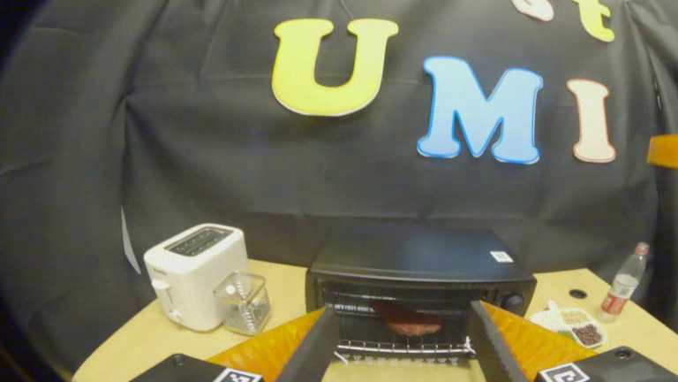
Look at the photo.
Input: Report the depth value at the toaster at x=194, y=273. Give it in inches.
Output: ~16.5 inches
Input: Report the depth value at the divided dish at x=576, y=326. Give it in inches.
Output: ~14.3 inches
Input: Report the depth value at the bottle at x=621, y=285. Give it in inches.
Output: ~12.8 inches
Input: Report the depth value at the food at x=408, y=319. Give it in inches.
Output: ~16.5 inches
Input: Report the depth value at the oven at x=419, y=267. Give it in inches.
Output: ~15.7 inches
Input: Report the depth value at point x=295, y=315. Give it in inches.
Output: ~21.7 inches
Input: Which is nearest the camera out of point x=387, y=358 and point x=526, y=58?
Output: Point x=387, y=358
